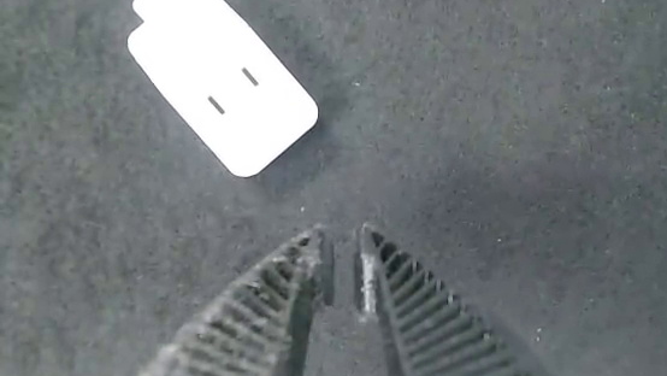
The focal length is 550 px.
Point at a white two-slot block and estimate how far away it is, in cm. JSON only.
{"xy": [218, 74], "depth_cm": 15.0}
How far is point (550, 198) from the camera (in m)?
0.182
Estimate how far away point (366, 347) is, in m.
0.177
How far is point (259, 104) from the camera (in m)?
0.151
